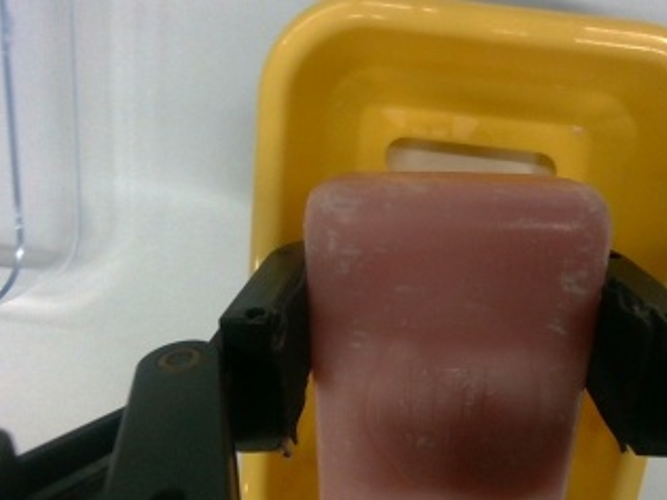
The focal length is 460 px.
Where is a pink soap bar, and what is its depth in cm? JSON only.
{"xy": [456, 259], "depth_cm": 6.5}
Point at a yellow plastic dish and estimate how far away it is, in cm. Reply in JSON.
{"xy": [593, 92], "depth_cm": 9.9}
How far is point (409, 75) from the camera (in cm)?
10.2
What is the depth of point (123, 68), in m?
0.12
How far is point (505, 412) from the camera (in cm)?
7.2
